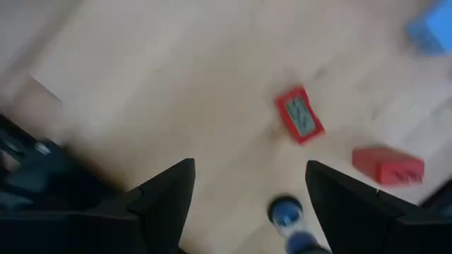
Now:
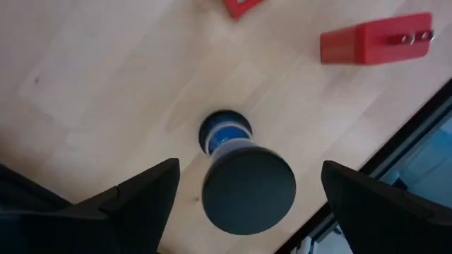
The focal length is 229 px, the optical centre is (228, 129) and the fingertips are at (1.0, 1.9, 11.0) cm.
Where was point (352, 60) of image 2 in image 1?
[373, 177]
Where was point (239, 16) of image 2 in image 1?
[301, 143]
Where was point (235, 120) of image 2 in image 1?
[292, 202]
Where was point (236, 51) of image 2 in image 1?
[297, 160]
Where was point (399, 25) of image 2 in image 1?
[403, 166]
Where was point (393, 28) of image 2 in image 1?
[399, 167]
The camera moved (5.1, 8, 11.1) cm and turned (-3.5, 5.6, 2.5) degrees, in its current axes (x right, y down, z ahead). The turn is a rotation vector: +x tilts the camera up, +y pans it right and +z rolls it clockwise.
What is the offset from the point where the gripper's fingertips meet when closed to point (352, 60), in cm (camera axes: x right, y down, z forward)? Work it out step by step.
Match in image 1: (373, 177)
Lens distortion: small
Without the rotation = (373, 177) rotated by (3.5, -5.6, -2.5) degrees = (344, 155)
Shift in y = 155 - 60 = 95 px
Pixels from centre = 155 - 129 = 26 px
Depth = (focal length * move down - pixels from centre * move ahead) / shift = (229 * 8 - 26 * 11.1) / 95 = (1832 - 288.6) / 95 = 1543.4 / 95 = 16.2 cm
Right of the camera = (x - centre x) * depth / focal length = (352 - 228) * 16.2 / 229 = 8.8 cm
Down from the camera = (y - centre y) * depth / focal length = (60 - 129) * 16.2 / 229 = -4.9 cm
Offset = (right, down, depth) - fingertips = (8.8, -4.9, 16.2) - (1.0, 1.9, 11.0) = (7.8, -6.8, 5.2) cm
Would closing now pinch that exact spot? no
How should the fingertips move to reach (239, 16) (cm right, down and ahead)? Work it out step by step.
Match in image 1: (301, 143)
Lens distortion: small
Without the rotation = (301, 143) rotated by (3.5, -5.6, -2.5) degrees = (277, 126)
Shift in y = 126 - 16 = 110 px
Pixels from centre = 126 - 129 = -3 px
Depth = (focal length * move down - pixels from centre * move ahead) / shift = (229 * 8 - (-3) * 11.1) / 110 = (1832 - (-33.3)) / 110 = 1865.3 / 110 = 17.0 cm
Right of the camera = (x - centre x) * depth / focal length = (239 - 228) * 17.0 / 229 = 0.8 cm
Down from the camera = (y - centre y) * depth / focal length = (16 - 129) * 17.0 / 229 = -8.4 cm
Offset = (right, down, depth) - fingertips = (0.8, -8.4, 17.0) - (1.0, 1.9, 11.0) = (-0.2, -10.3, 6.0) cm
Would closing now pinch that exact spot? no
